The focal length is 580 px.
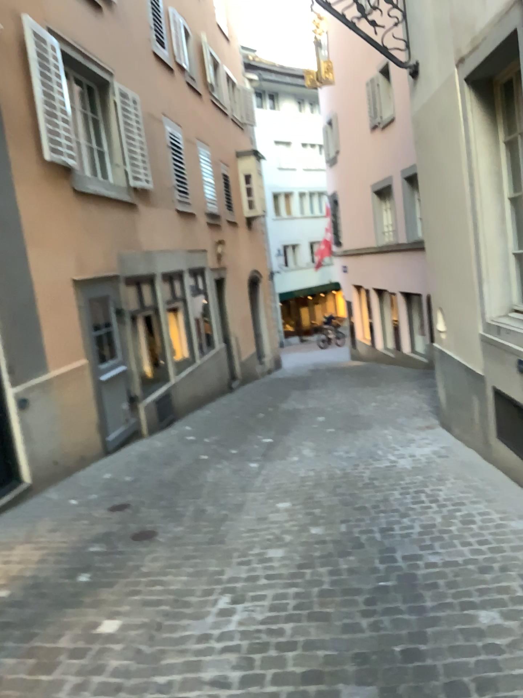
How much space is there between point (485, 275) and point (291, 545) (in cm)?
240

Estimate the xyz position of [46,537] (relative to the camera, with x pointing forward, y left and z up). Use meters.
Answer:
(4.01, 1.47, -1.35)

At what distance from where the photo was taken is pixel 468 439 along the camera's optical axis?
4938 millimetres

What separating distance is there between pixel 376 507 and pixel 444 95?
122 inches

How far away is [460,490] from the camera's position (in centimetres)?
398

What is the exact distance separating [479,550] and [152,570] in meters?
1.79

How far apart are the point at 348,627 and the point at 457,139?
3423mm

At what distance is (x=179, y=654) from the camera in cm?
241

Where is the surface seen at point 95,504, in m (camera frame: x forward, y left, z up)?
(4.68, 1.33, -1.31)

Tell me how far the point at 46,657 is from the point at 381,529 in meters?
1.94

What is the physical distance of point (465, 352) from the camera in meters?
4.73

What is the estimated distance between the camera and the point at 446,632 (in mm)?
2305

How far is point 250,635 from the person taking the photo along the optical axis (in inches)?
97.6

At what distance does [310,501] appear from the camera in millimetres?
4234

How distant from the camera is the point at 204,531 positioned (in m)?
3.87

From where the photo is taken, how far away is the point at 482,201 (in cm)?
422

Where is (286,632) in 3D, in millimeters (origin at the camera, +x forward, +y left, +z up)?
(2459, -109, -1229)
